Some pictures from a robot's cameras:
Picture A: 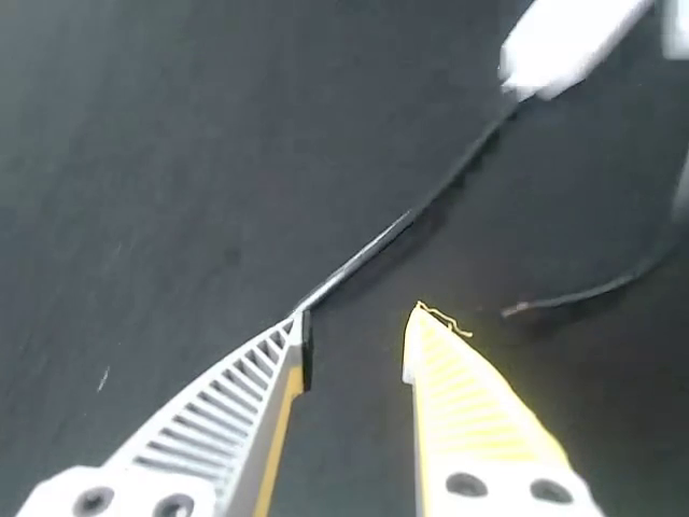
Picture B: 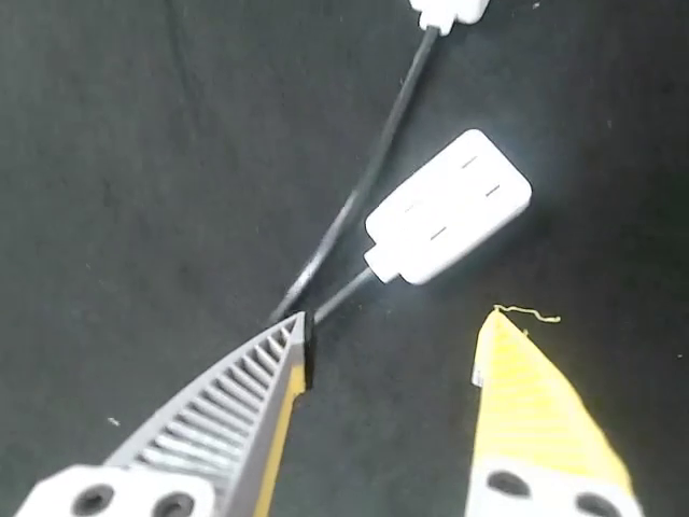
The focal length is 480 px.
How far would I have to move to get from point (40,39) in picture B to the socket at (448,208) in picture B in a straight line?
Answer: 22.2 cm.
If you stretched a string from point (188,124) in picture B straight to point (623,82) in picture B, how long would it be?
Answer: 16.8 cm.
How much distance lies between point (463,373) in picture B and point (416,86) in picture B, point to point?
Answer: 10.7 cm.
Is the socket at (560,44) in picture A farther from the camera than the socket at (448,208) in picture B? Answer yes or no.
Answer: Yes.
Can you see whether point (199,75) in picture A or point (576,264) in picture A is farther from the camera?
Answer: Point (199,75) in picture A.
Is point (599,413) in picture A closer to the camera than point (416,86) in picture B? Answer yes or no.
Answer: Yes.
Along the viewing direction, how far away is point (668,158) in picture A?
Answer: 18.0 cm.
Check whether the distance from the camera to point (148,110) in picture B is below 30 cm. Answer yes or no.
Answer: Yes.
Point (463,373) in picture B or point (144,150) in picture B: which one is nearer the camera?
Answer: Point (463,373) in picture B.
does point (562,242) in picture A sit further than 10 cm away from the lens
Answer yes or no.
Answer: Yes.
